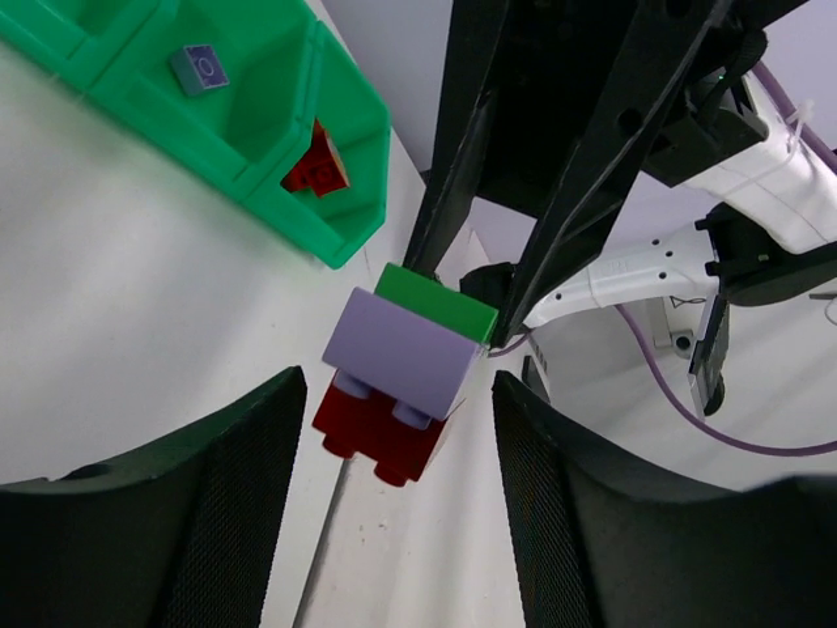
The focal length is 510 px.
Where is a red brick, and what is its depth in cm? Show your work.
Pixel: (379, 432)
Edges: (321, 406), (429, 459)
Size in pixels = √((429 − 321)² + (459 − 406)²) = 120 px
Physical size ≈ 3.0 cm
Distance = focal length × physical size ÷ size in pixels = 510 × 3.0 ÷ 120 = 12.8 cm
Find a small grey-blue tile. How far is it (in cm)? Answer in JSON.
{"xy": [199, 68], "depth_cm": 38.5}
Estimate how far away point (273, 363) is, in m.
0.43
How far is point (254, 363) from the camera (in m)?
0.41
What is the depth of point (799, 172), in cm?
34.6
